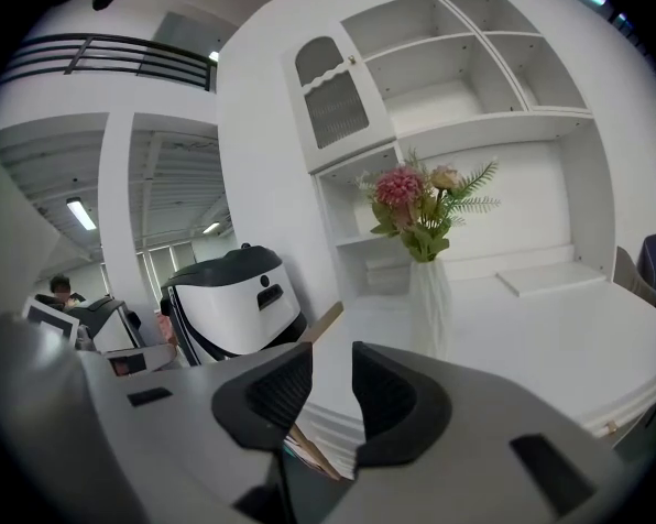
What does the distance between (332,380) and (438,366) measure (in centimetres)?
30.7

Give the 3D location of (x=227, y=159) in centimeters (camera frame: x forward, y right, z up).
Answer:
(114.8, -84.0, 85.7)

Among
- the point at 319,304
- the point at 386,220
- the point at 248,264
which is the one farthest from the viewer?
the point at 319,304

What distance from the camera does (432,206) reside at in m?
0.191

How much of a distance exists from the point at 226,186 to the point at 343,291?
1.345 meters

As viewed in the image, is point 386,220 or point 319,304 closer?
point 386,220

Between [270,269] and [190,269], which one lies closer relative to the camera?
[190,269]

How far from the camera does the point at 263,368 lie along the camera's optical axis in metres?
0.070

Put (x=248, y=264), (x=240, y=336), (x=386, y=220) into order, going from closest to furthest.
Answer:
(x=386, y=220), (x=240, y=336), (x=248, y=264)

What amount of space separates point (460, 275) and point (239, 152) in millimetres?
1555

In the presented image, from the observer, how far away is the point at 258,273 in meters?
0.687

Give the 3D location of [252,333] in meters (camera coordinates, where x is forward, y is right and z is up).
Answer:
(0.600, -0.300, -0.280)

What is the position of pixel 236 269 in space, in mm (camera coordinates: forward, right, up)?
(607, -360, -27)

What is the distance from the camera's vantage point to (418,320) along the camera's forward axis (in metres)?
0.233

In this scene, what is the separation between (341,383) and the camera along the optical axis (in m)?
0.287

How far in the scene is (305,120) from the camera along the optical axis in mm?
476

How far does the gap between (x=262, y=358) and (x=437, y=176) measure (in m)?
0.250

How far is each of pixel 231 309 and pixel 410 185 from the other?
657 millimetres

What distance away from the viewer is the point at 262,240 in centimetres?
110.8

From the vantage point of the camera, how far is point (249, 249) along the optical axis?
27.30 inches

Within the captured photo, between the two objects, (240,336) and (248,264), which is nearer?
(240,336)

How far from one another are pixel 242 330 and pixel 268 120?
1.177m

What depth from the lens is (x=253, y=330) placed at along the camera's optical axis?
1.992 ft
